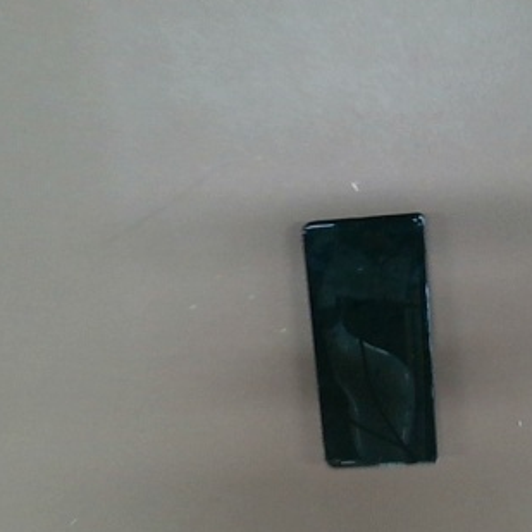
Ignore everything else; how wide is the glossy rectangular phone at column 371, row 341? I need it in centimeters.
It measures about 7.0 cm.
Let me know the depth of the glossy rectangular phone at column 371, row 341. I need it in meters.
Close to 0.406 m.
